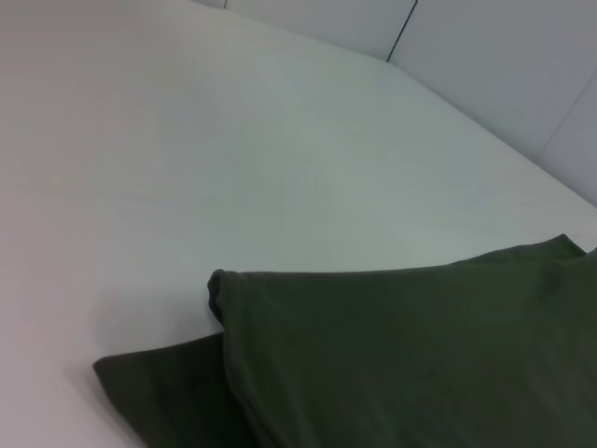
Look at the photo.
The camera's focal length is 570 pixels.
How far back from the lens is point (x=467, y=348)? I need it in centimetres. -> 35.0 centimetres
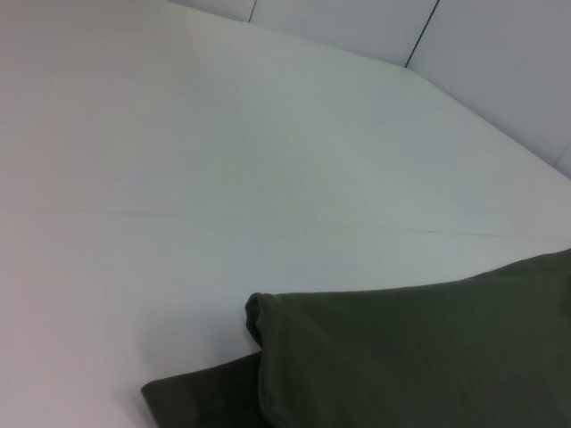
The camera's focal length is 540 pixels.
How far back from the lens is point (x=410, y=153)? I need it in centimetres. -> 66.1 centimetres
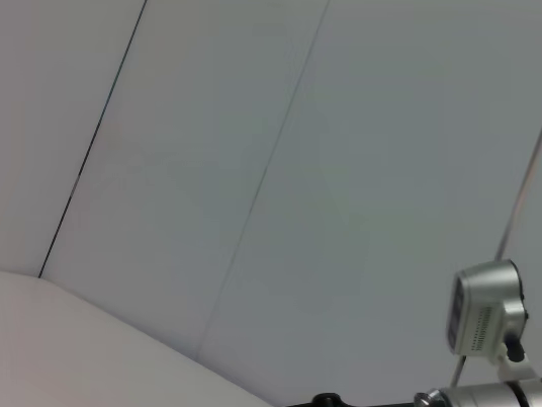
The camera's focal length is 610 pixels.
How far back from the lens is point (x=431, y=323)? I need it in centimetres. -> 81.3 centimetres
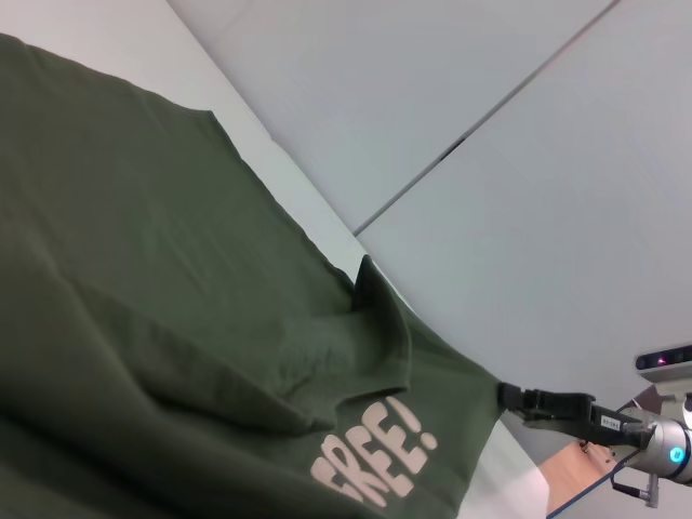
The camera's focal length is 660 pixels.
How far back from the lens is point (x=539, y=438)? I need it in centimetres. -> 85.8 centimetres
